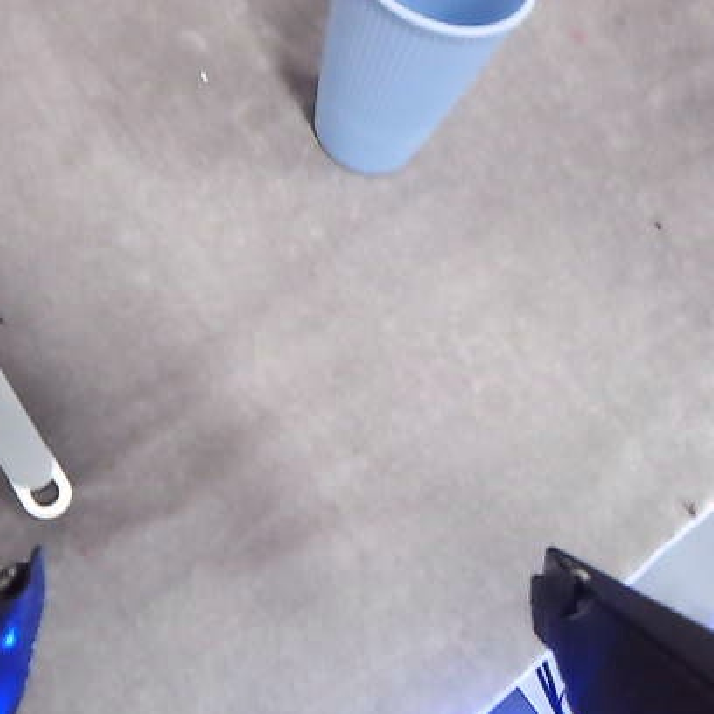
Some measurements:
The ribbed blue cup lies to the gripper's right.
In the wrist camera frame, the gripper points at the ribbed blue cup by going up.
